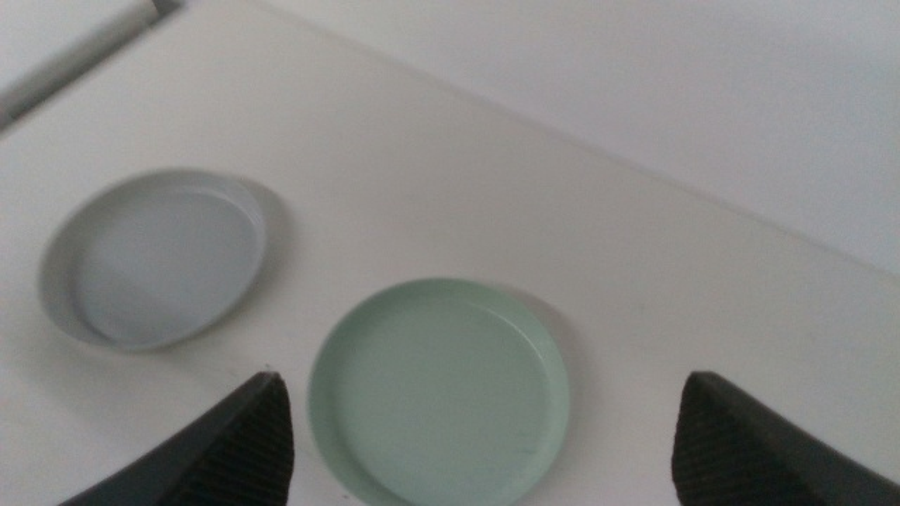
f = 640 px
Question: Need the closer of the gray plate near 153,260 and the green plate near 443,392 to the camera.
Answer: The green plate is closest.

